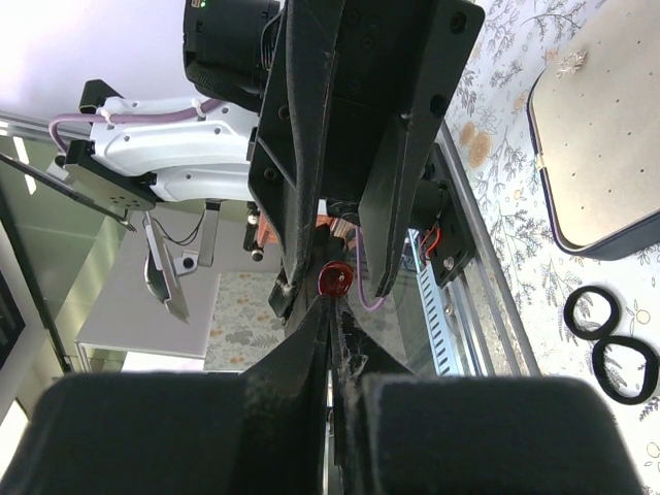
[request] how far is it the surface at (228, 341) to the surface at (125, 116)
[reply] The distance is about 204.7 cm.
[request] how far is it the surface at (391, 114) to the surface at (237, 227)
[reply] The distance is about 274.6 cm.
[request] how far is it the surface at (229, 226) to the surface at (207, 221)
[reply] The distance is about 202.8 cm.
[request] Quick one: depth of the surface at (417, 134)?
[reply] It's roughly 15.7 cm from the lens.
